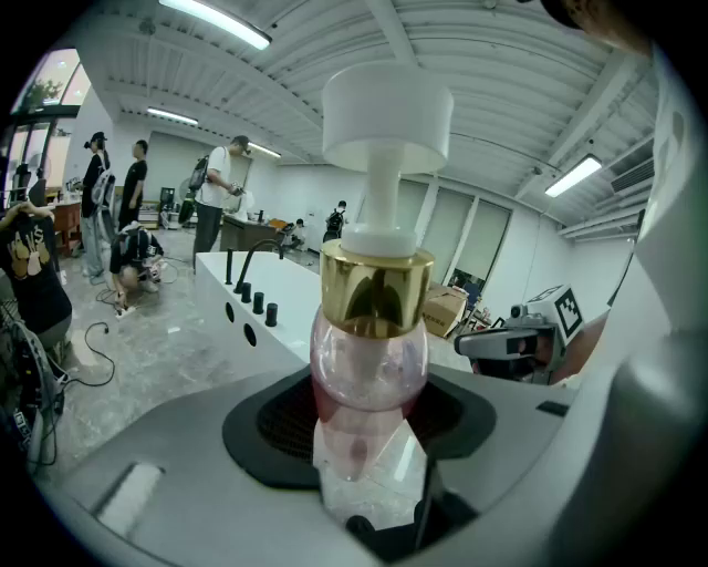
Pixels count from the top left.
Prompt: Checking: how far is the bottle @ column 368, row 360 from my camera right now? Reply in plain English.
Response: About 5.8 cm.

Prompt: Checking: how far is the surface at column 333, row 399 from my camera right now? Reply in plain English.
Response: About 6.4 cm.

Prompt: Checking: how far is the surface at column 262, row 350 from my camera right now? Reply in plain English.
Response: About 61.7 cm.

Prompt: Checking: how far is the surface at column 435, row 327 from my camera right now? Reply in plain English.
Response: About 219.7 cm.

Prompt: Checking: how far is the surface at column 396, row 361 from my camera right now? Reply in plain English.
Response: About 5.9 cm.

